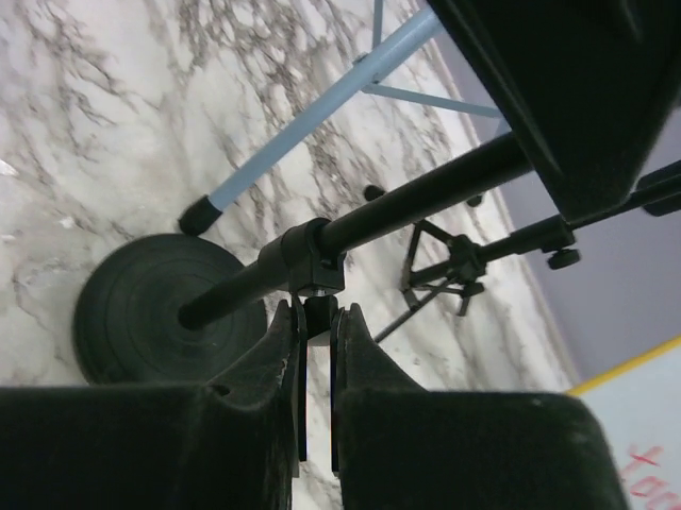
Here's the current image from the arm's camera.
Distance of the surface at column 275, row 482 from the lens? 6.8 cm, roughly.
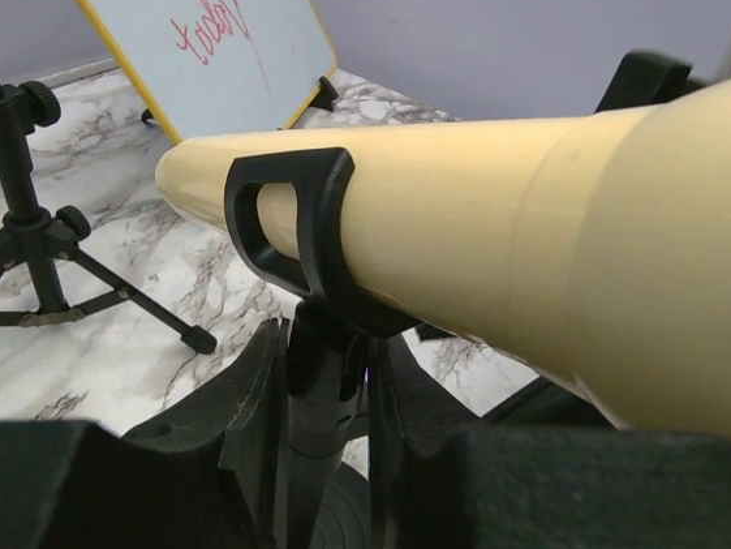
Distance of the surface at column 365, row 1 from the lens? 68.0 cm, roughly.
